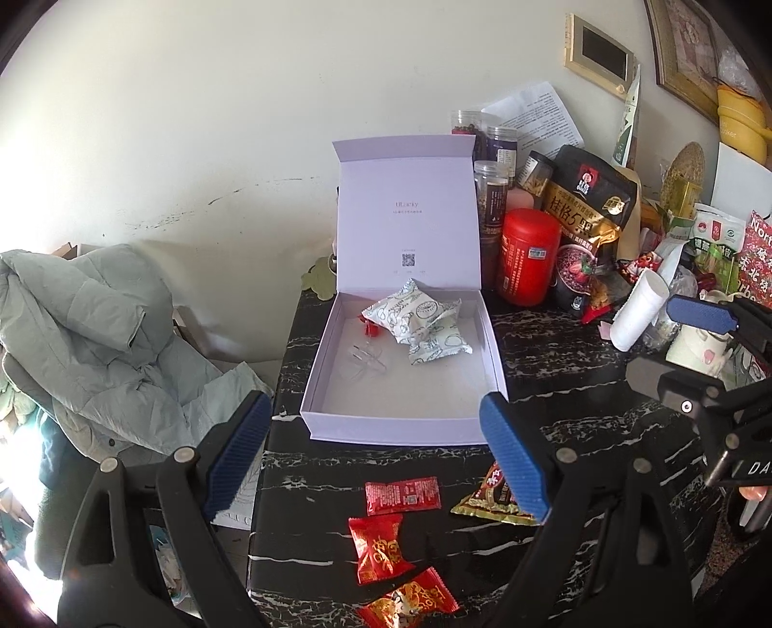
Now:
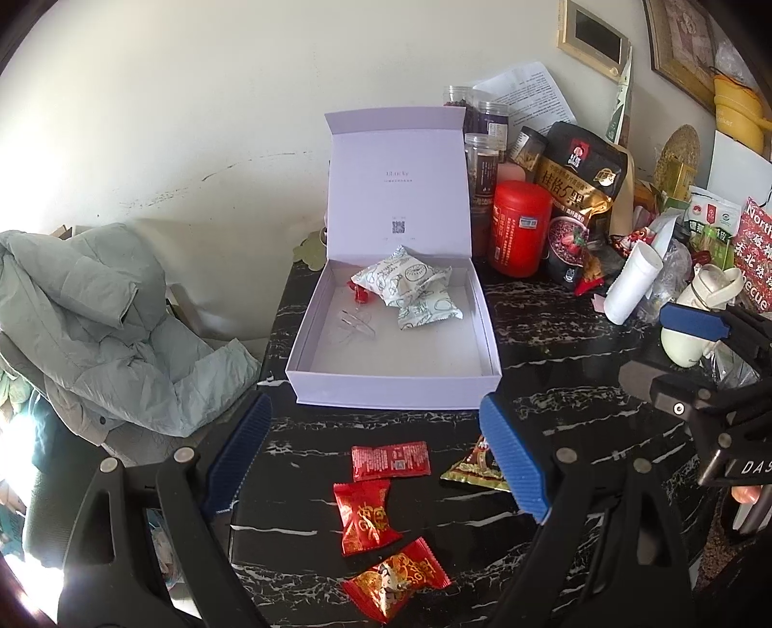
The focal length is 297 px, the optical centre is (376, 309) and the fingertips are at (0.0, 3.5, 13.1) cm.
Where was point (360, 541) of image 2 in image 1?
[374, 571]
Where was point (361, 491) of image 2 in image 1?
[375, 525]
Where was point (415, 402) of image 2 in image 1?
[426, 437]
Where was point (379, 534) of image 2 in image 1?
[392, 565]
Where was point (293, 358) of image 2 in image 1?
[307, 397]
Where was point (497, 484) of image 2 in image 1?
[504, 517]
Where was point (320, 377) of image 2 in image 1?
[334, 418]
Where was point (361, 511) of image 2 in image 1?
[376, 545]
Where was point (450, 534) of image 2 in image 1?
[459, 563]
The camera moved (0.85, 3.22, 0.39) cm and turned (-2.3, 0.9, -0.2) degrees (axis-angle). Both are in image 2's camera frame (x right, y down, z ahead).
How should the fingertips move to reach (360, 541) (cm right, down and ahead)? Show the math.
Match in image 1: (374, 571)
Lens distortion: too large to triangulate
Depth by eye ~ 19.6 cm
Right of the camera ~ -1.4 cm
Down from the camera ~ 19.8 cm
From the fingertips = (right, down, depth) - fingertips = (-1.4, 19.8, 19.6) - (0.0, 3.5, 13.1) = (-1.4, 16.3, 6.5) cm
Between the fingers? no
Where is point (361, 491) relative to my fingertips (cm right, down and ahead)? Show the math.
Match in image 1: (375, 525)
Lens distortion: too large to triangulate
Depth by eye ~ 24.0 cm
Right of the camera ~ -1.5 cm
Down from the camera ~ 17.0 cm
From the fingertips = (right, down, depth) - fingertips = (-1.5, 17.0, 24.0) - (0.0, 3.5, 13.1) = (-1.5, 13.5, 10.9) cm
Between the fingers? no
